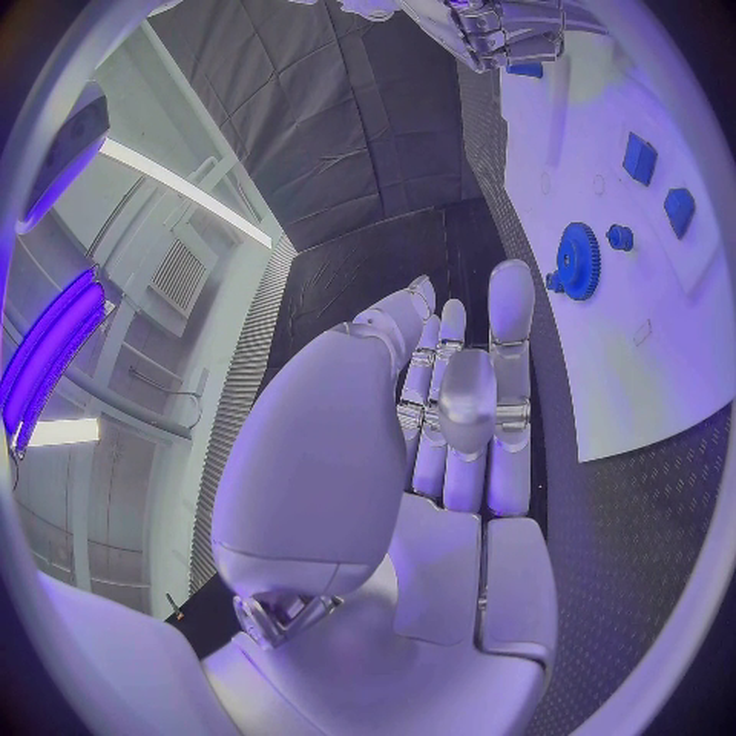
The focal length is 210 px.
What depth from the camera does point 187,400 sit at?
1226 millimetres

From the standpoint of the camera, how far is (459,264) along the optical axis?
0.821m

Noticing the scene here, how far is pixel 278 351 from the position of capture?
3.520ft

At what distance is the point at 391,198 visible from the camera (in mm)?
1026

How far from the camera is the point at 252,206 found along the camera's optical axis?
6.559 ft

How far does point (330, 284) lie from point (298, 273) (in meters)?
0.329

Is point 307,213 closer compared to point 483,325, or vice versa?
point 483,325

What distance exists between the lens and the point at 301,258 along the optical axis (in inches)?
51.76

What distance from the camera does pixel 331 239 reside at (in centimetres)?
125.1

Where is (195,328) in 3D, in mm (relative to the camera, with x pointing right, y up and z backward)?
(-1601, 297, -1477)

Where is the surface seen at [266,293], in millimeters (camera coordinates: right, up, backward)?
(-748, 432, -1325)

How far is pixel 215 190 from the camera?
4.980 feet

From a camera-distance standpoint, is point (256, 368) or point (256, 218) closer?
point (256, 368)

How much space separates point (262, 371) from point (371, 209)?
97.5cm

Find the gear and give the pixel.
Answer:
(578, 259)

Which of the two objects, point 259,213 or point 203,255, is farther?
point 259,213

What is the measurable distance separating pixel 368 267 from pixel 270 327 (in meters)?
0.655

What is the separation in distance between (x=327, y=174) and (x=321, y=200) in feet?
0.476
